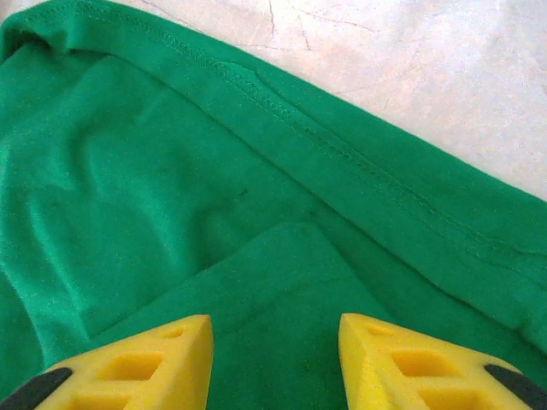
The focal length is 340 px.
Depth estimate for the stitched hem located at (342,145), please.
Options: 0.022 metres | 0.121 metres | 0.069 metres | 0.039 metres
0.121 metres
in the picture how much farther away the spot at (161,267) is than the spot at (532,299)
0.028 metres
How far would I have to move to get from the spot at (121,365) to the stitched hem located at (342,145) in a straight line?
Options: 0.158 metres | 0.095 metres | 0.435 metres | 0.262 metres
0.095 metres
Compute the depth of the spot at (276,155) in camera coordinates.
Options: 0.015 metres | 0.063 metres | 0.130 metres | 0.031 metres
0.130 metres
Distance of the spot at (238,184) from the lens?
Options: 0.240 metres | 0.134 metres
0.134 metres
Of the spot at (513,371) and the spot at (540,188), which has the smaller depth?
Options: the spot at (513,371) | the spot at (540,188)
the spot at (513,371)
